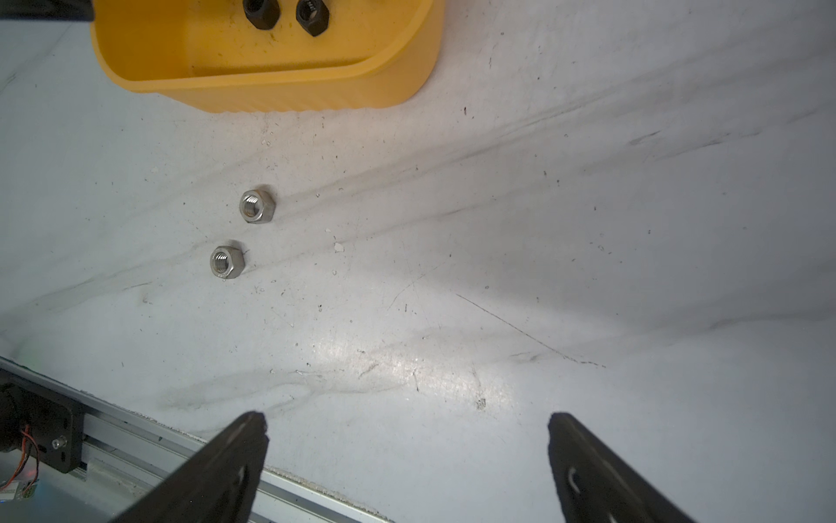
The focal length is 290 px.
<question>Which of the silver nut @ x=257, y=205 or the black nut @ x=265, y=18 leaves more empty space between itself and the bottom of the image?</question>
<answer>The black nut.</answer>
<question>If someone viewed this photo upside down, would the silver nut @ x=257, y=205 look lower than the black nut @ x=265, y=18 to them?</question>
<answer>No.</answer>
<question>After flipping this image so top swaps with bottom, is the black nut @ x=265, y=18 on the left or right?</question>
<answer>Left.</answer>
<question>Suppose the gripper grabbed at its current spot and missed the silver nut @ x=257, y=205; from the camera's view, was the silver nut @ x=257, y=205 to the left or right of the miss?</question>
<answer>Left.</answer>
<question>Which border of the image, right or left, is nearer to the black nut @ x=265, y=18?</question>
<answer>Left.</answer>
